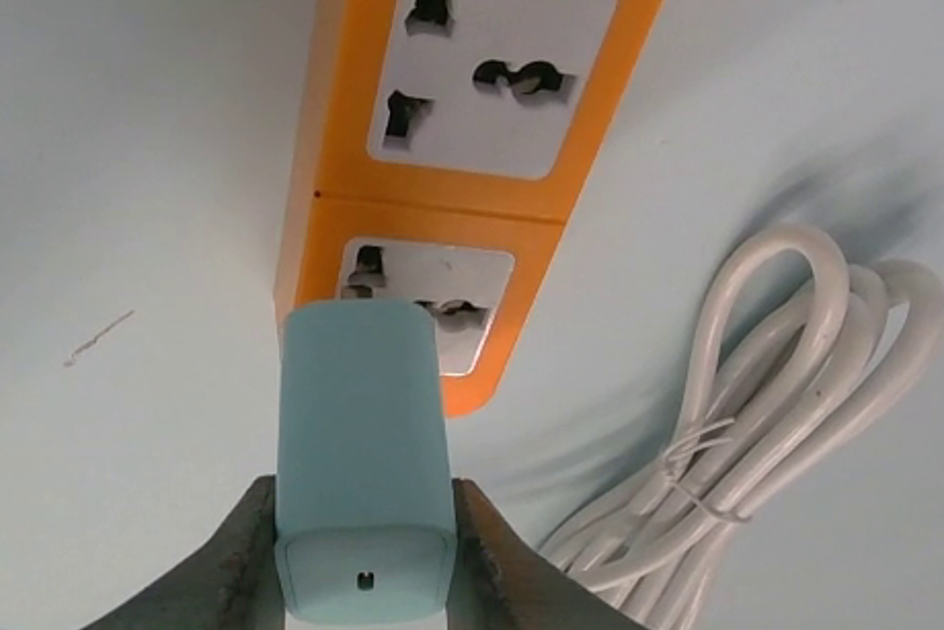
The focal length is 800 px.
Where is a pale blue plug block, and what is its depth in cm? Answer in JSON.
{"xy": [362, 456], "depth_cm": 12.0}
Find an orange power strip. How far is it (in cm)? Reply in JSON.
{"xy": [481, 124], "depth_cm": 13.3}
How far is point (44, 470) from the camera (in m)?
0.222
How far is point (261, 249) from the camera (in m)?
0.180
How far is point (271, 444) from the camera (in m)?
0.226
